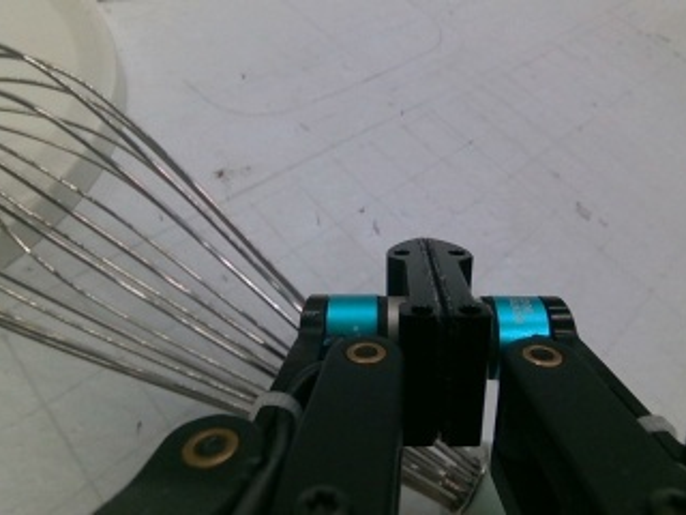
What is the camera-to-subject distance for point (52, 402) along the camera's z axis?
0.12m

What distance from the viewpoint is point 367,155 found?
186 mm

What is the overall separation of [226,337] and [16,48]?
135 millimetres

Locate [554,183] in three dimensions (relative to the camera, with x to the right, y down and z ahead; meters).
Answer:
(0.092, -0.032, 0.194)

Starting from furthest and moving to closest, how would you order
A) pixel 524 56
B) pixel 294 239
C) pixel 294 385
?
pixel 524 56
pixel 294 239
pixel 294 385

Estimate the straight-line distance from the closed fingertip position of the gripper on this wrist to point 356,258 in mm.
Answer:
48

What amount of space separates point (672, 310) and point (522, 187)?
73 millimetres

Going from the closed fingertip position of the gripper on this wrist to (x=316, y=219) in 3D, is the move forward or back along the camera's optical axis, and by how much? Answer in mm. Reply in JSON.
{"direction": "forward", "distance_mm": 52}

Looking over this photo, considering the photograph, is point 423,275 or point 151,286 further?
point 151,286

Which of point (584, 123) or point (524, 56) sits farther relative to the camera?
point (524, 56)

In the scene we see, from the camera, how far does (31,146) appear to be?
0.15m

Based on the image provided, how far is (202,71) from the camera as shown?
199 mm

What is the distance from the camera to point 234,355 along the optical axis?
13.3 centimetres

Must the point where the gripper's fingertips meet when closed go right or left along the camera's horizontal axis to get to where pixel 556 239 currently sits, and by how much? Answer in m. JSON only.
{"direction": "right", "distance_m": 0.065}

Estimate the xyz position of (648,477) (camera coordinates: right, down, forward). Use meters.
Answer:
(0.032, 0.023, 0.046)

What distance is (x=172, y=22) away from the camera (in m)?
0.21

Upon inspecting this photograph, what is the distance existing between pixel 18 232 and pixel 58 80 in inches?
2.28

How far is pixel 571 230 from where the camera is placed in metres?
0.18

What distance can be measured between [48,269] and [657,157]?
258 millimetres

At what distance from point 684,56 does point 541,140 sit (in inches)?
6.73

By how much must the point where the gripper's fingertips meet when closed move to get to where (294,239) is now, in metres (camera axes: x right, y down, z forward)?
(-0.035, -0.012, 0.046)

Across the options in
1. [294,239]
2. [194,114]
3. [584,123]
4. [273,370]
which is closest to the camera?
[273,370]

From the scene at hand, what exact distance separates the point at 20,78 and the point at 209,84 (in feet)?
0.21

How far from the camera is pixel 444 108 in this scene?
0.21 m

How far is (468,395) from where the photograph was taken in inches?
3.12

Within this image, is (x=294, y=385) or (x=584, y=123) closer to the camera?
(x=294, y=385)

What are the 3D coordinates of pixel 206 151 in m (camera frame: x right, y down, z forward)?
(-0.049, -0.039, 0.174)
